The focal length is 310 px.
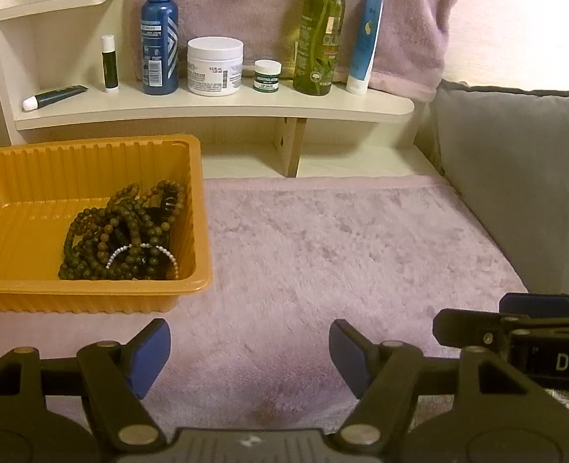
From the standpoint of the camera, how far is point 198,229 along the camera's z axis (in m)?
0.269

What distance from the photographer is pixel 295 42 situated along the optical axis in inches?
15.14

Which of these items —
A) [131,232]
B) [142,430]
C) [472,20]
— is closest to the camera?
[142,430]

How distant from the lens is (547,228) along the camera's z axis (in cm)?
30.8

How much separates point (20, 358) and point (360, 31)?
46.1cm

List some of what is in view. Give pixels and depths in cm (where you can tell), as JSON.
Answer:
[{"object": "green olive bottle", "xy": [318, 29], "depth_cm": 35.1}, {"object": "white jar", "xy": [215, 65], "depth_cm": 34.5}, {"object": "cream shelf", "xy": [209, 108], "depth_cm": 35.6}, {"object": "blue spray bottle", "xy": [159, 39], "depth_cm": 31.6}, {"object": "pink fluffy cloth", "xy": [336, 242], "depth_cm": 37.3}, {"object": "grey cushion", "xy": [565, 176]}]

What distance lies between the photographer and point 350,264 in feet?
1.149

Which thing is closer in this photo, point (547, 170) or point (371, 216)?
point (547, 170)

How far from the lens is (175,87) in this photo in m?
0.366

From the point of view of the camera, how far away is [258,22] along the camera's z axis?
1.157ft

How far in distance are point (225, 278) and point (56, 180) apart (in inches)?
8.85

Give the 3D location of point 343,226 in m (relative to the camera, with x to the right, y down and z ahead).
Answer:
(0.070, -0.007, 0.396)

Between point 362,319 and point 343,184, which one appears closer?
point 362,319

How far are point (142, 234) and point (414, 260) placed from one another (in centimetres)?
28.9

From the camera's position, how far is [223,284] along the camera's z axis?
31.1 cm

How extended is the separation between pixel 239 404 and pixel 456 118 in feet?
1.531

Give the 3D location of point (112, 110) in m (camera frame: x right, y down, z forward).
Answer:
(-0.199, -0.143, 0.340)

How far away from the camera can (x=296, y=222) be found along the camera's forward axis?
0.391 meters
